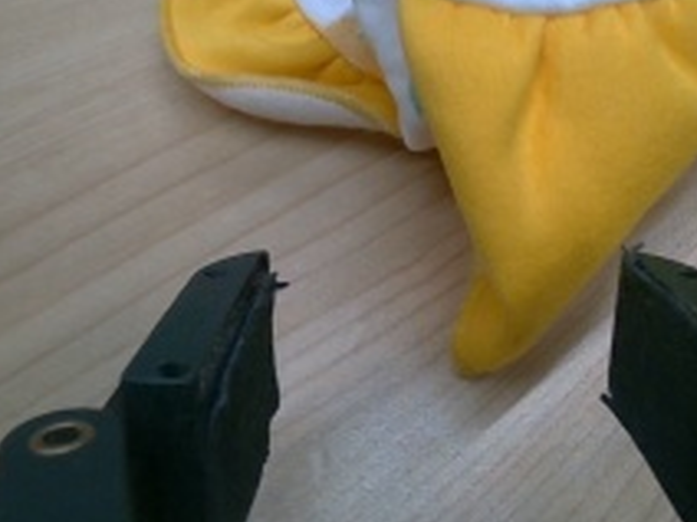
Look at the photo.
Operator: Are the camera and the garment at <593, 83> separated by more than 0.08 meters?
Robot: yes
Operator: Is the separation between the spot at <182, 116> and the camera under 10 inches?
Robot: yes
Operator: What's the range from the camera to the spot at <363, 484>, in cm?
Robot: 12.8 centimeters
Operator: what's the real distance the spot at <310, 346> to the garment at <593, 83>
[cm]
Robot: 7.1 centimeters
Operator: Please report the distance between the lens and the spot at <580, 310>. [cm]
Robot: 14.4 centimeters
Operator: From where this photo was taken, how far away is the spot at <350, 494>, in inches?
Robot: 5.0 inches
